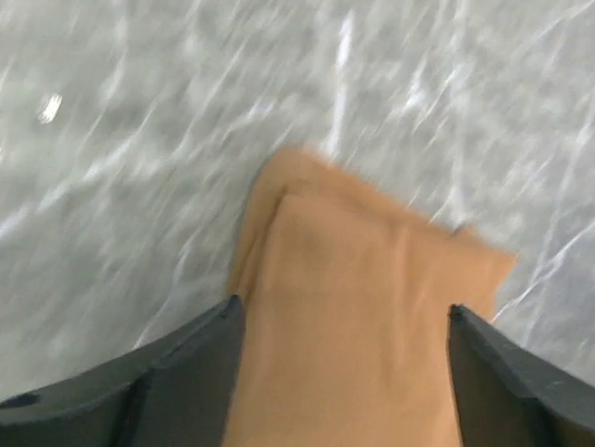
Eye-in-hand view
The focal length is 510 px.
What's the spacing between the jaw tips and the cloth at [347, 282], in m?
0.131
